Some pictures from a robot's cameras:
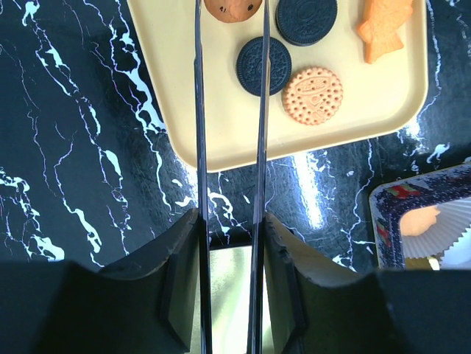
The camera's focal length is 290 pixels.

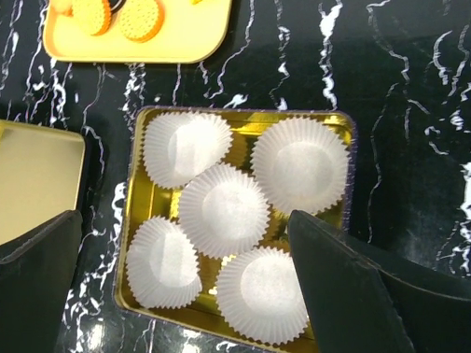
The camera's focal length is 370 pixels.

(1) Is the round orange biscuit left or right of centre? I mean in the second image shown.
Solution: left
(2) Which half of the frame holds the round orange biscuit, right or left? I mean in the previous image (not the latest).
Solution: right
